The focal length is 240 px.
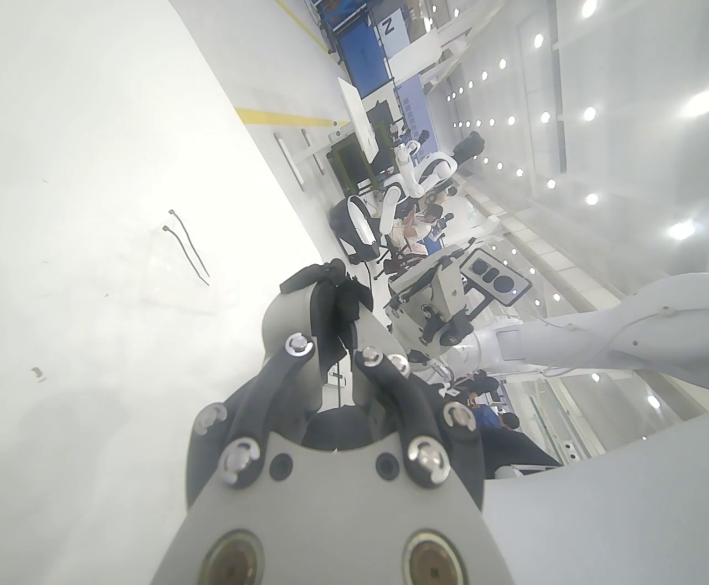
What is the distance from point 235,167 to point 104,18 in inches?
8.50

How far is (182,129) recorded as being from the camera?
38.0 cm

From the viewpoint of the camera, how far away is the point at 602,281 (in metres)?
4.209

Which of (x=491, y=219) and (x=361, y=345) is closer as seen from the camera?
(x=361, y=345)

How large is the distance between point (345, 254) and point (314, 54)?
3.513 m

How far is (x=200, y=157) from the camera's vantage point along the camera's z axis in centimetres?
39.5

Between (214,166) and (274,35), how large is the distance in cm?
338.3

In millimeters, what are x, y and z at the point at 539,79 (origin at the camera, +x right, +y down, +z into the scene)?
(3444, -3663, 4287)

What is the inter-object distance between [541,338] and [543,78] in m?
6.185

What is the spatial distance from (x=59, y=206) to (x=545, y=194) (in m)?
6.521

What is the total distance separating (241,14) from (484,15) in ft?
17.265

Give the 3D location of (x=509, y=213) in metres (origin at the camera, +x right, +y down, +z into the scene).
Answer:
(3.843, -1.756, 5.635)

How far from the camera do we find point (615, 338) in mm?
329

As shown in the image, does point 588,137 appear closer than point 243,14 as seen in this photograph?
No

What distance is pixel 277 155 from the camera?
1945mm

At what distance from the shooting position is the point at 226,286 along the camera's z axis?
0.364 meters

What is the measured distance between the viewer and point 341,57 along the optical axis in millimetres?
4542

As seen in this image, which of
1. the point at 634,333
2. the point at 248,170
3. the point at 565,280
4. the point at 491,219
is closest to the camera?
the point at 634,333

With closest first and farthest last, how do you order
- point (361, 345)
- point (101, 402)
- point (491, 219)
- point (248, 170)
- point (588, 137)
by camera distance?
point (361, 345) < point (101, 402) < point (248, 170) < point (588, 137) < point (491, 219)

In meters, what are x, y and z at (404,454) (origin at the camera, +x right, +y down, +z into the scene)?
(0.016, 0.041, 0.062)

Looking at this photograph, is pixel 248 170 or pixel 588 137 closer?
pixel 248 170

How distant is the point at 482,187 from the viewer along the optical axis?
605.2 cm

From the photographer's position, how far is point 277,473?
5.9 centimetres
